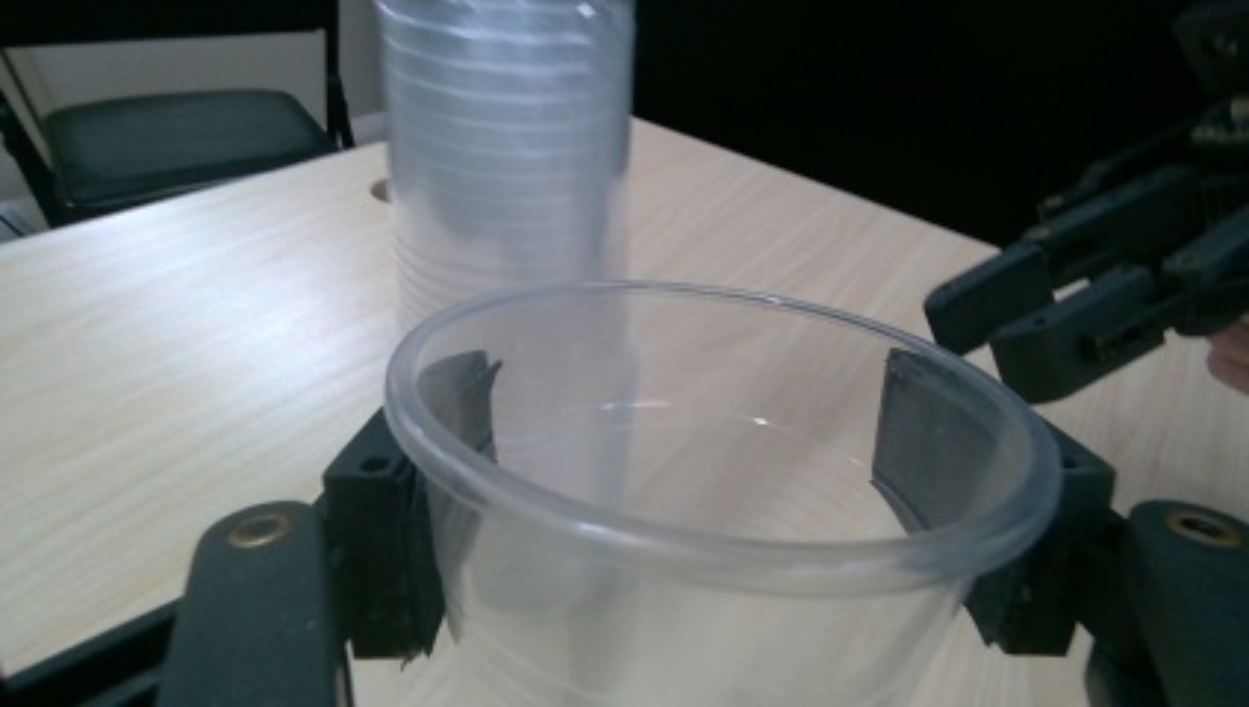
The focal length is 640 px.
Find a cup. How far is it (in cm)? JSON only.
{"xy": [732, 511], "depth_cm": 15.5}
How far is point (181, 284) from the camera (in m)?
0.34
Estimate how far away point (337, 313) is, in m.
0.34
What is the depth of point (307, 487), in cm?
24.9
